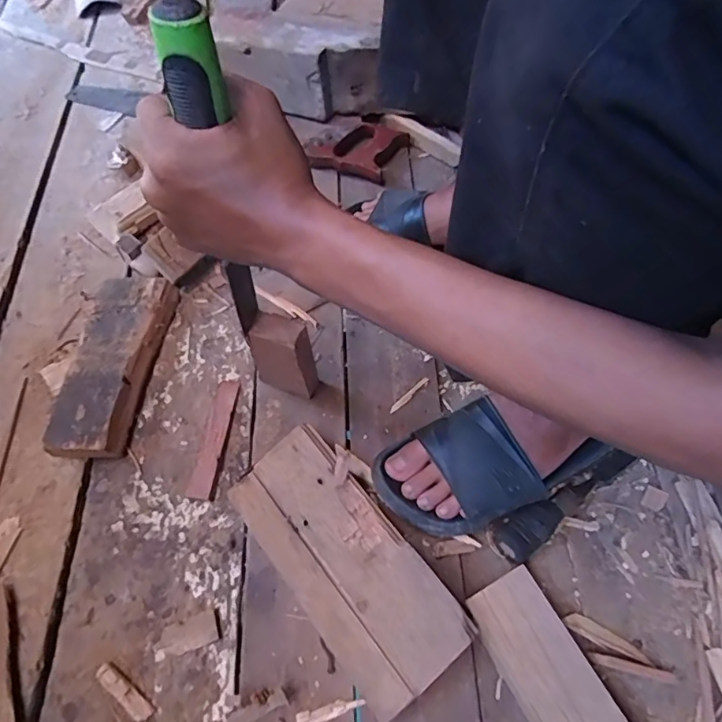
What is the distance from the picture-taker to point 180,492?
541 millimetres

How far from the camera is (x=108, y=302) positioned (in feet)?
2.026

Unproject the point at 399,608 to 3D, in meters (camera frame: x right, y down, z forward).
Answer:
(0.032, 0.209, 0.434)

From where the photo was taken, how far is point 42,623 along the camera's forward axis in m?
0.489

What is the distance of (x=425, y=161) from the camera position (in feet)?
2.482

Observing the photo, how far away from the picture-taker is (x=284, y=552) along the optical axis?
0.470 m

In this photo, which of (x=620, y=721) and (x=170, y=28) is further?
(x=620, y=721)

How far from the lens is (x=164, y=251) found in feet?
2.054

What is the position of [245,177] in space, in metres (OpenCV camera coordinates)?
(-0.066, -0.105, 0.293)

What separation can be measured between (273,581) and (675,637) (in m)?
0.375

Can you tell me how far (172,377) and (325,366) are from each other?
182 millimetres

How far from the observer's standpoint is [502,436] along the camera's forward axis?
0.499 m

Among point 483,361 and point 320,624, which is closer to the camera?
point 483,361

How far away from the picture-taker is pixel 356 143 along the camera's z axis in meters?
0.760

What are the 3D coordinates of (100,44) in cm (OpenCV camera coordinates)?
(-45.8, -55.7, 89.5)

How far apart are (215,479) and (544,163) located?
46.3cm

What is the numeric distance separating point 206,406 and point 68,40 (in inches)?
30.31

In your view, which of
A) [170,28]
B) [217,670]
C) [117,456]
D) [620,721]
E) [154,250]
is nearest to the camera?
[170,28]

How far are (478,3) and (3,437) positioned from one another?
0.669 metres

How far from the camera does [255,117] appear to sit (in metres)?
0.294

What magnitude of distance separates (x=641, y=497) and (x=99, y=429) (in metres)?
0.567

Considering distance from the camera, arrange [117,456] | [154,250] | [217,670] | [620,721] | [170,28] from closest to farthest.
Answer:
[170,28] < [620,721] < [217,670] < [117,456] < [154,250]

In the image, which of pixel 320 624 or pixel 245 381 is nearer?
pixel 320 624
